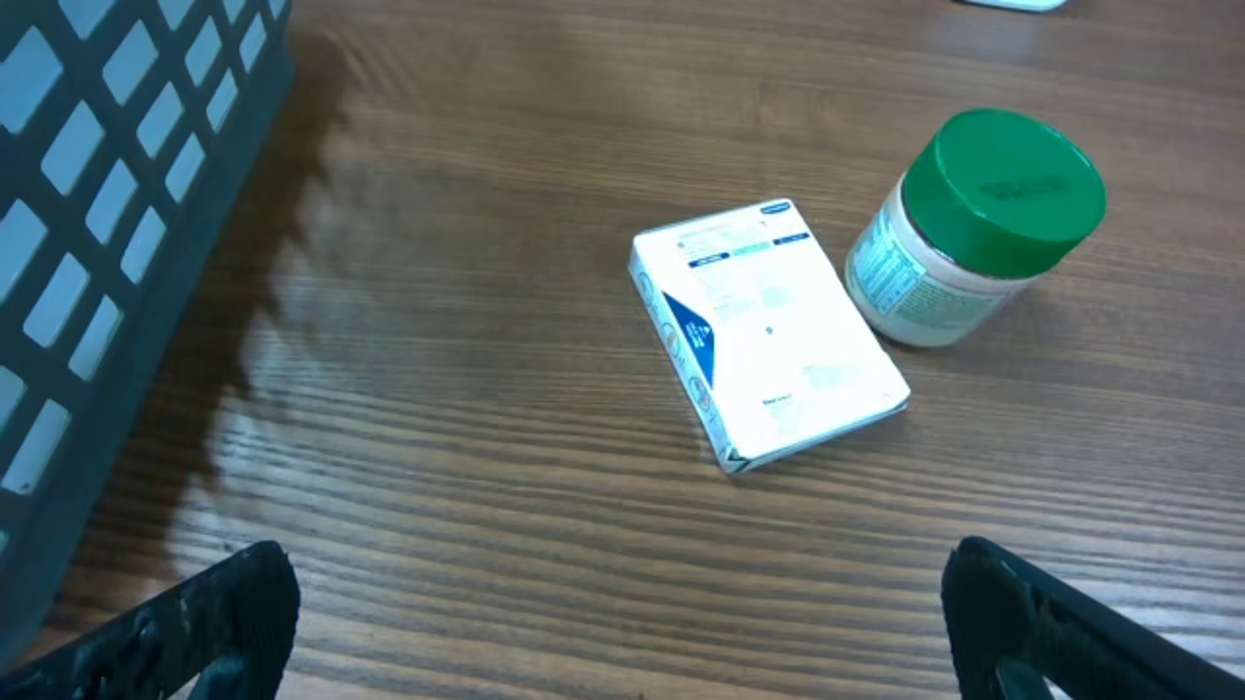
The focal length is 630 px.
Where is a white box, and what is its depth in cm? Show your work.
Location: (788, 376)
Opposite edges: (676, 366), (841, 288)
Apparent size = √((841 - 676)² + (366 - 288)²) = 183 px
True size ≈ 7.9 cm
Distance = focal length · true size / apparent size = 630 · 7.9 / 183 = 27.2 cm
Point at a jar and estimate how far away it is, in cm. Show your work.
Location: (996, 203)
Opposite edges: (909, 171), (1025, 286)
Apparent size = √((1025 - 909)² + (286 - 171)²) = 163 px
True size ≈ 6.2 cm
Distance = focal length · true size / apparent size = 630 · 6.2 / 163 = 24.0 cm
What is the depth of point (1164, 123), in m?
0.388
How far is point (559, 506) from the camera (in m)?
0.240
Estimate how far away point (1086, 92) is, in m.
0.395
